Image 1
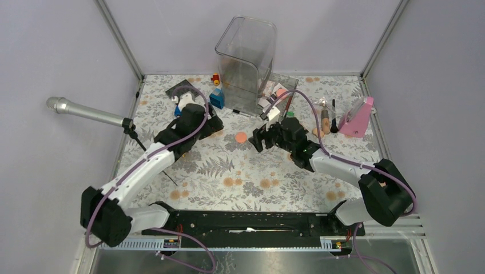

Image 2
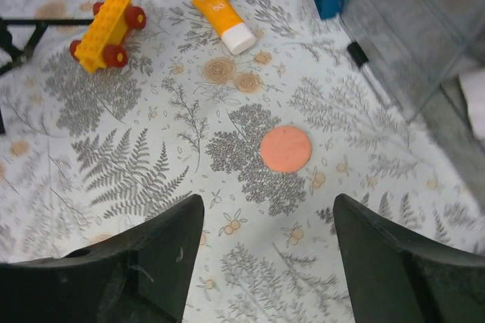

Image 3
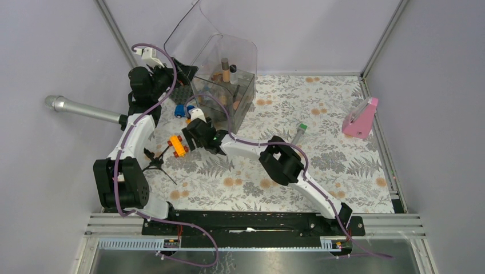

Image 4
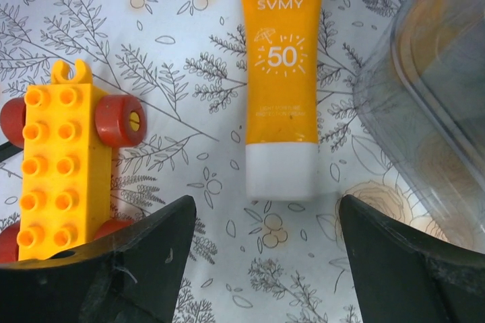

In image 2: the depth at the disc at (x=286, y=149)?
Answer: 0.300 meters
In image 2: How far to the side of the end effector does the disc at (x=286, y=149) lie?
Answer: right by 0.018 meters
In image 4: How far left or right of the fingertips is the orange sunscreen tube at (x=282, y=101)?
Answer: right by 0.007 meters
